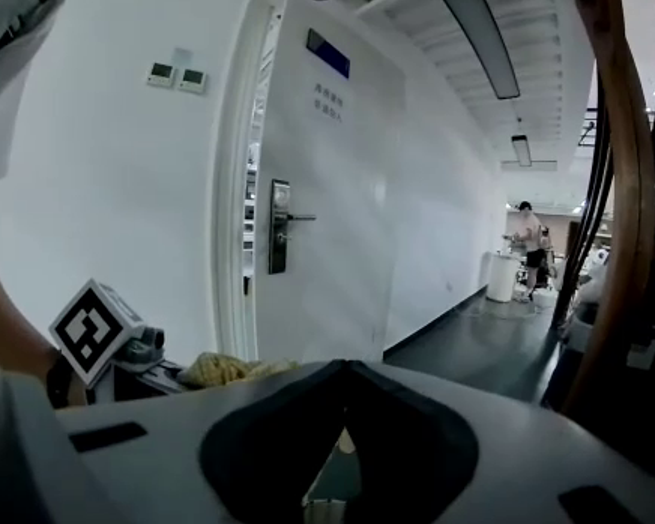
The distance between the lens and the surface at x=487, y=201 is 289 centimetres.
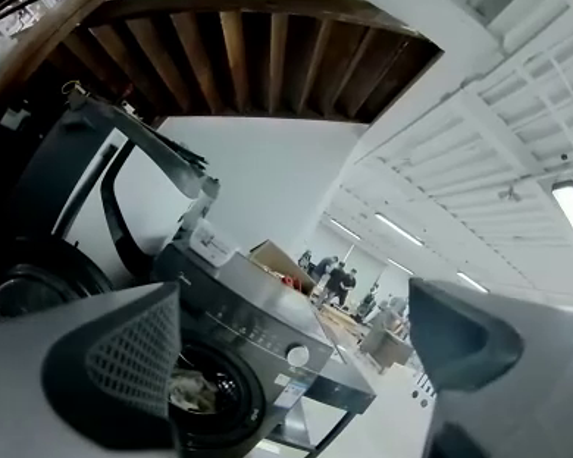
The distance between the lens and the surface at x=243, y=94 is 160 centimetres.
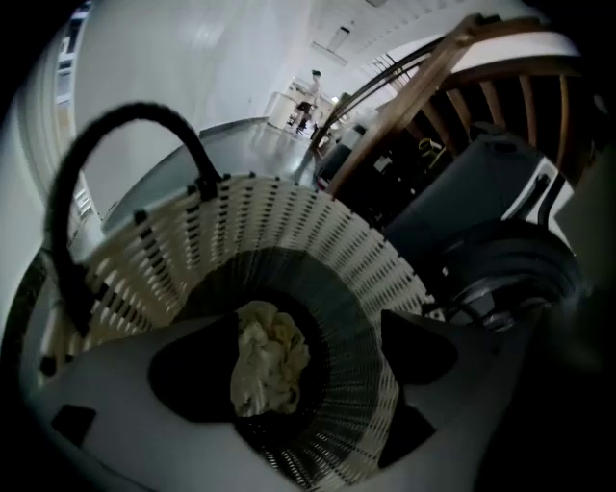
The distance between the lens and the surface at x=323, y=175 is 140 centimetres.
